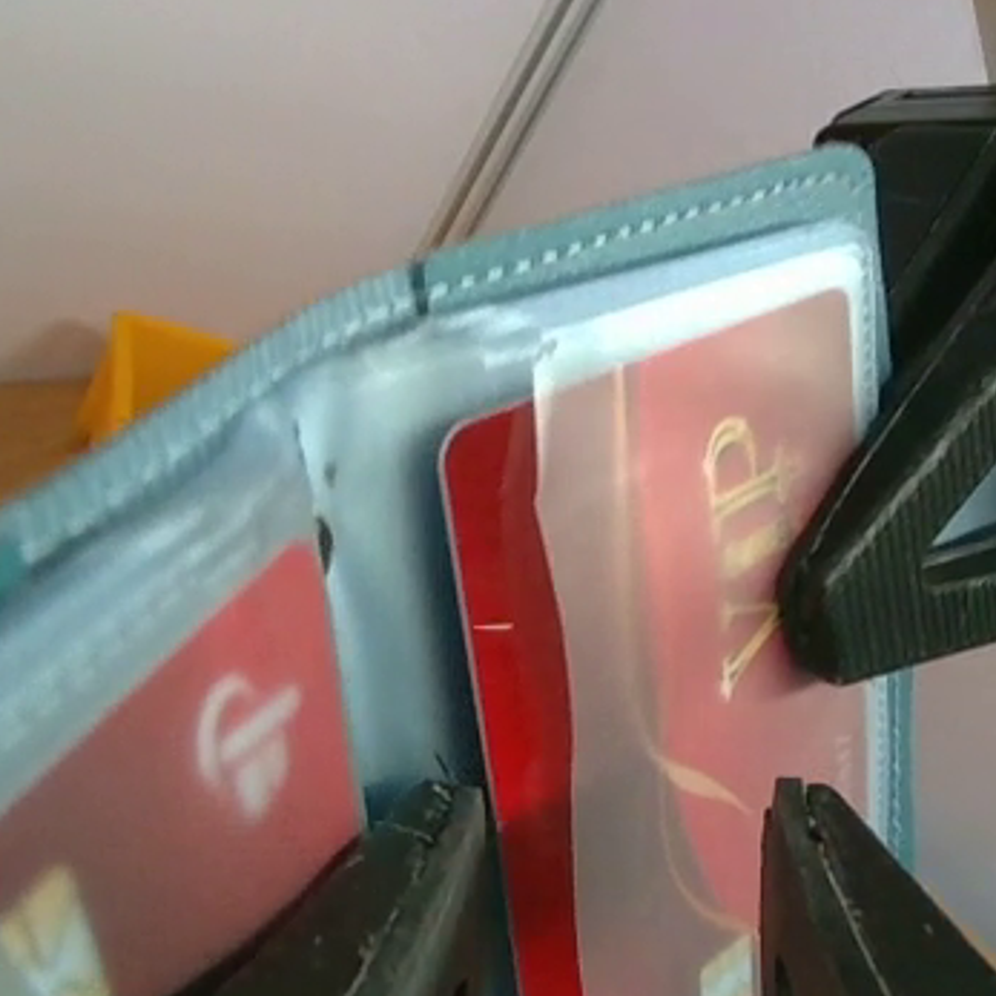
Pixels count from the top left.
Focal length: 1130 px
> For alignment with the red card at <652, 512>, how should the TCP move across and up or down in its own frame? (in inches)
right by 0.1 / up by 0.9
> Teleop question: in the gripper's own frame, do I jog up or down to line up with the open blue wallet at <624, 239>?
up
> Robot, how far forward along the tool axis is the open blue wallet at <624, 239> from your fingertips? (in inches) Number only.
0.8
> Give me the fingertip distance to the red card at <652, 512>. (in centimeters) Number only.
2.8
